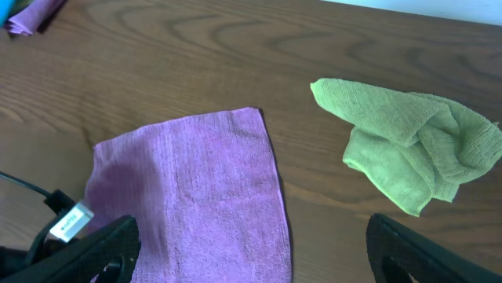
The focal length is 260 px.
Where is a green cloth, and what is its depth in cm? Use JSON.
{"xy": [424, 146], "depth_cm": 34.3}
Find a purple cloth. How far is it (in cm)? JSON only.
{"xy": [23, 23], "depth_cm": 47.5}
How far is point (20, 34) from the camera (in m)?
0.514
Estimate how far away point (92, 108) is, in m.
0.452
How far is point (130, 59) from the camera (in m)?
0.470
